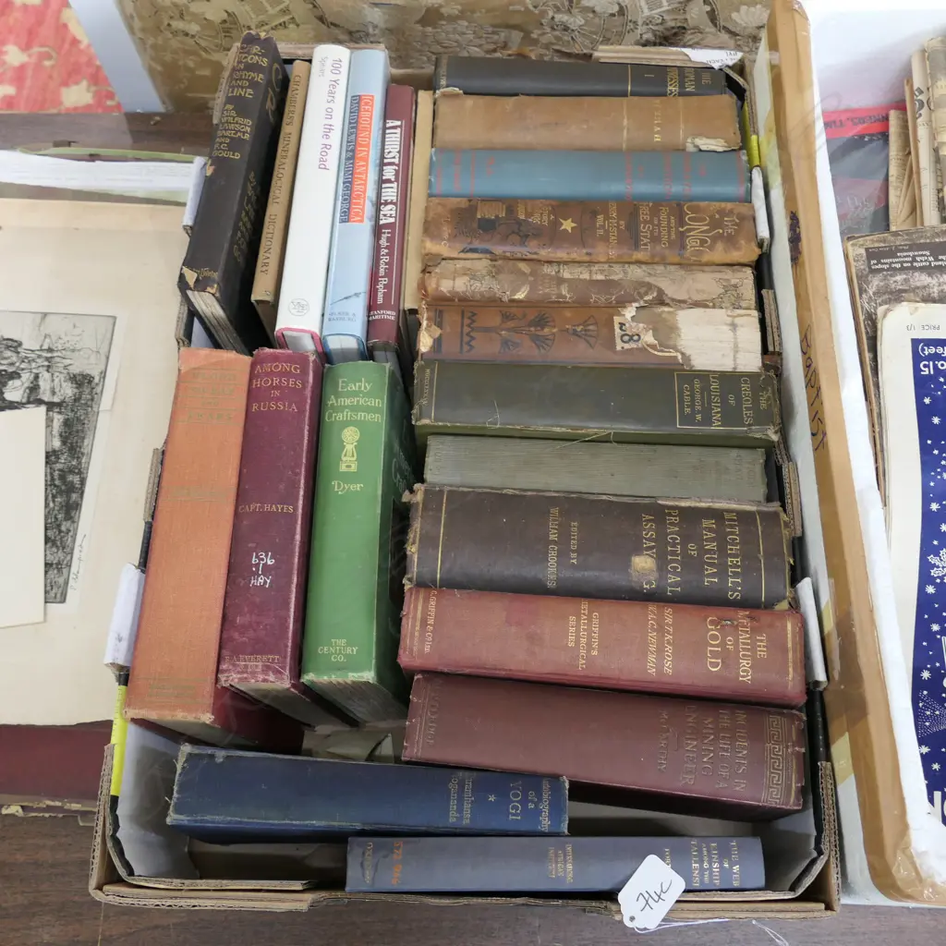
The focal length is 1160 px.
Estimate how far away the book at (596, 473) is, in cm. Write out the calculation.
Edge pixels: (425, 460), (766, 478)
Physical size ≈ 23.4 cm
Size in pixels = √((766 - 425)² + (478 - 460)²) = 341 px
Distance from the camera = focal length · physical size / size in pixels = 1160 · 23.4 / 341 = 79.6 cm
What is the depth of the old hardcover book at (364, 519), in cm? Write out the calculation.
Edge pixels: (366, 361), (355, 719)
Physical size ≈ 24.6 cm
Size in pixels = √((366 - 355)² + (719 - 361)²) = 358 px
Distance from the camera = focal length · physical size / size in pixels = 1160 · 24.6 / 358 = 79.7 cm
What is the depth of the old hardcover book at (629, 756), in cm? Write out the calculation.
Edge pixels: (406, 726), (805, 768)
Physical size ≈ 25.2 cm
Size in pixels = √((805 - 406)² + (768 - 726)²) = 401 px
Distance from the camera = focal length · physical size / size in pixels = 1160 · 25.2 / 401 = 72.9 cm
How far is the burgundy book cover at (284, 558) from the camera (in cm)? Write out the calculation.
Edge pixels: (265, 348), (286, 715)
Physical size ≈ 25.2 cm
Size in pixels = √((286 - 265)² + (715 - 348)²) = 368 px
Distance from the camera = focal length · physical size / size in pixels = 1160 · 25.2 / 368 = 79.4 cm
